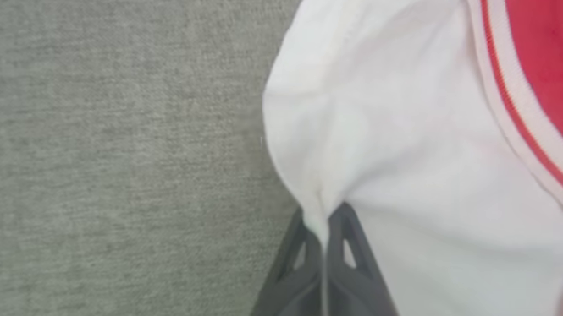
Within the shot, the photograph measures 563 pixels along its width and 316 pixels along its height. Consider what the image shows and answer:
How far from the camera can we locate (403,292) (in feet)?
0.410

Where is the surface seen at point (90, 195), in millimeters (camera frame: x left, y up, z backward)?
(55, -11, -128)

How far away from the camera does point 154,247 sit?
0.415 ft

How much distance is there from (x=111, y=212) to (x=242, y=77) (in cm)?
5.7

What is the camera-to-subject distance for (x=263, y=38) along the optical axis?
0.139m

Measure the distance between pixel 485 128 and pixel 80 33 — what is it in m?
0.134

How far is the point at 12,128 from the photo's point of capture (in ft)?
0.429

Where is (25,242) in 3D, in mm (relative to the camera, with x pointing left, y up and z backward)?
(72, -24, -125)

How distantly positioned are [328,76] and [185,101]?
0.044 m

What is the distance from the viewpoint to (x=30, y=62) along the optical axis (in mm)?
135

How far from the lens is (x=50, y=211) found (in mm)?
127

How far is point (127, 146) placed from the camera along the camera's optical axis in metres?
0.131

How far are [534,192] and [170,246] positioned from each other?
121 millimetres

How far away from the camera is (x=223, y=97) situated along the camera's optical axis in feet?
0.441

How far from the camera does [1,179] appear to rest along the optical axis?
0.420 feet

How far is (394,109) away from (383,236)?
40 mm

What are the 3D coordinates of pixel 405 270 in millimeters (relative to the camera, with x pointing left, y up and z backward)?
(-38, -36, -124)

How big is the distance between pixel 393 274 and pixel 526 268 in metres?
0.047
